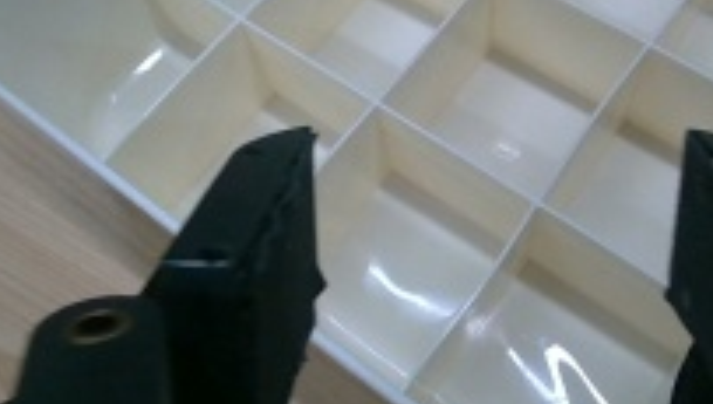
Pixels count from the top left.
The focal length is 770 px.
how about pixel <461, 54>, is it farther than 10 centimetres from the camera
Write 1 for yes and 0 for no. 1
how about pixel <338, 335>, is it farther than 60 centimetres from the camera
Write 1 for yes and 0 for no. 0
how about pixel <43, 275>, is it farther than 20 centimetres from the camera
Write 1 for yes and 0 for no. 1
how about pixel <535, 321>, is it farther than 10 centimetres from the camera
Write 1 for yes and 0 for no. 1
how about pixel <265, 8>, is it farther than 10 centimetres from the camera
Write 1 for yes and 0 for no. 1
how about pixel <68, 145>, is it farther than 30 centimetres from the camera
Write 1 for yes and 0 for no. 0
